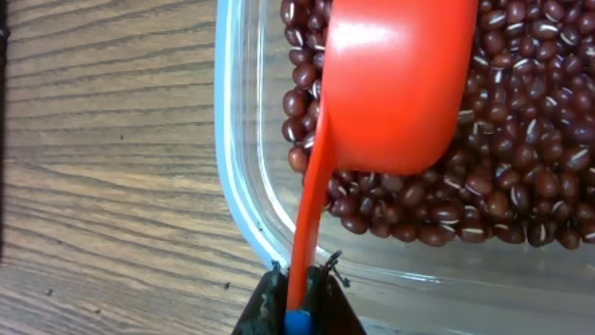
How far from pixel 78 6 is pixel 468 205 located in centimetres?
21.0

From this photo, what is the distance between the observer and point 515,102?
0.409 ft

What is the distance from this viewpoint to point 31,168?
9.32 inches

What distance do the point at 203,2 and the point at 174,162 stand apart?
74 mm

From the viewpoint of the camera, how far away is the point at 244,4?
0.105 metres

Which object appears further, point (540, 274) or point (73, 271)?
point (73, 271)

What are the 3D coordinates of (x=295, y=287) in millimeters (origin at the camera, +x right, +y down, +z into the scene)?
(0, 22, 81)

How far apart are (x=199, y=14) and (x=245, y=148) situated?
113 mm

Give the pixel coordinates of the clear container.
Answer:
(237,185)

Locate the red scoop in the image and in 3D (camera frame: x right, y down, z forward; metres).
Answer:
[402,64], at (0.022, -0.022, 0.090)

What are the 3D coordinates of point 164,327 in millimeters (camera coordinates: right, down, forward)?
(-62, 74, 209)

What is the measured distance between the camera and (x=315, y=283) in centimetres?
8.6

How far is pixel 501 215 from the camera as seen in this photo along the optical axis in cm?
12.2

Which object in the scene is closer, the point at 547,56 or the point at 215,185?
the point at 547,56

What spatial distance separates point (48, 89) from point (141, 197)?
0.082 meters

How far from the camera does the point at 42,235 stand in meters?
0.235

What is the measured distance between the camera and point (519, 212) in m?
0.122

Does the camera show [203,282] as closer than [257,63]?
No

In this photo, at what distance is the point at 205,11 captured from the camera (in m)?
0.194
